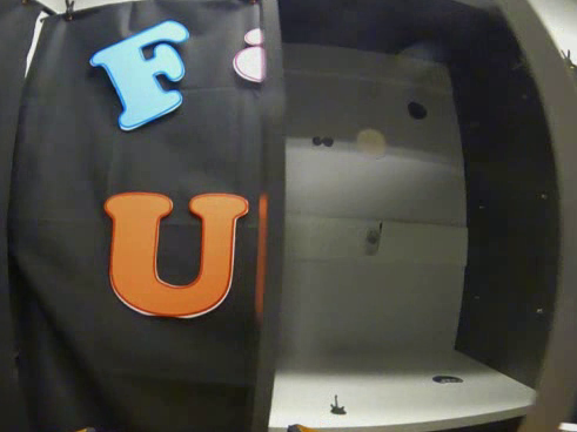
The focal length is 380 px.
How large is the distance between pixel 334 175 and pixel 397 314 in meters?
0.247

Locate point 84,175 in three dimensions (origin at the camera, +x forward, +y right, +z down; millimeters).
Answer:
(714, -427, -112)

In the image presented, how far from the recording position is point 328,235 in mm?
530

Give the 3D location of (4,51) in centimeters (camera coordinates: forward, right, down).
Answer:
(62.1, -62.0, -48.8)

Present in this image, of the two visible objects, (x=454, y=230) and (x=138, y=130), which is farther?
(x=138, y=130)

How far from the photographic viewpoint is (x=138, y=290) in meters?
0.679

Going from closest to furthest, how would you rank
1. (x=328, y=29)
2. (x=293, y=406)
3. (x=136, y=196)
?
(x=293, y=406)
(x=328, y=29)
(x=136, y=196)

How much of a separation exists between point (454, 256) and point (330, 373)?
286 mm

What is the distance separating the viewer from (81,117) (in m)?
0.738

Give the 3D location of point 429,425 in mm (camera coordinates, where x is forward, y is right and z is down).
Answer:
(276, 141, 203)

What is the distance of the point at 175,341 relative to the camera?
669mm

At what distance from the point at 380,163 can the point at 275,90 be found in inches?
11.78

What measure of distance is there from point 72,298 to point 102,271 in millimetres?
98

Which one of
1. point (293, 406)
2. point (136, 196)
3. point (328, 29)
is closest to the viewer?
point (293, 406)

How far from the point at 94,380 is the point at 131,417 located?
12.3 centimetres

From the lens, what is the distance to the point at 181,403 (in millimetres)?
653

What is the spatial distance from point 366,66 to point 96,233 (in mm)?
627

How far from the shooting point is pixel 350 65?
1.906ft

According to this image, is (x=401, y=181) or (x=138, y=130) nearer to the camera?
(x=401, y=181)

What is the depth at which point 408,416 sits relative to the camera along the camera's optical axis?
29.3 centimetres

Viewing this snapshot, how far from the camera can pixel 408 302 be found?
1.750 ft

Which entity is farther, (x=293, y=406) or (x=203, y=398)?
(x=203, y=398)

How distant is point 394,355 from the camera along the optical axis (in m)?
0.512
